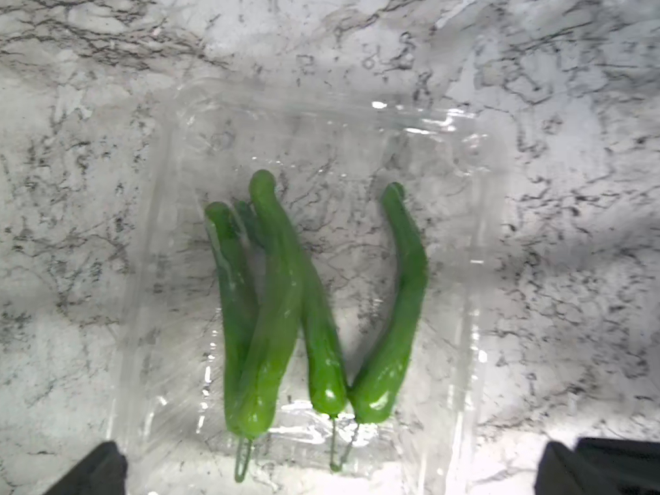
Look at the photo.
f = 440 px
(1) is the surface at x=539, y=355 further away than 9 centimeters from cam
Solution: Yes.
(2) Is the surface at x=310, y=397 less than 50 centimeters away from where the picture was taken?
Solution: Yes.
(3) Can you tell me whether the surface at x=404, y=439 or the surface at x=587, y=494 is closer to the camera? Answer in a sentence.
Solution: That's the surface at x=587, y=494.
